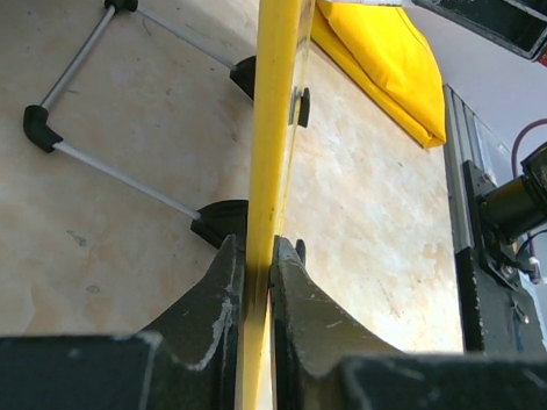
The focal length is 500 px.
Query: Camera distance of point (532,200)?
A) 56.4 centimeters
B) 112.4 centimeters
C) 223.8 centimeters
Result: A
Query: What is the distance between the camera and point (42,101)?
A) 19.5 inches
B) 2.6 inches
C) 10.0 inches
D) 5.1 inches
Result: C
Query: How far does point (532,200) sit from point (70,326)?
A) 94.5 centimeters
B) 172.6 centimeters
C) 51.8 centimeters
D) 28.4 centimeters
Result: C
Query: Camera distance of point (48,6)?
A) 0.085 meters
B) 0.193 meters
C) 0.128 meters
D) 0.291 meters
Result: D
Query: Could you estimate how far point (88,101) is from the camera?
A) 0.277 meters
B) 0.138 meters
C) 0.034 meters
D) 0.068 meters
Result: A
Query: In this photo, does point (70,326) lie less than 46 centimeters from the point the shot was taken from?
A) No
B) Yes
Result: B
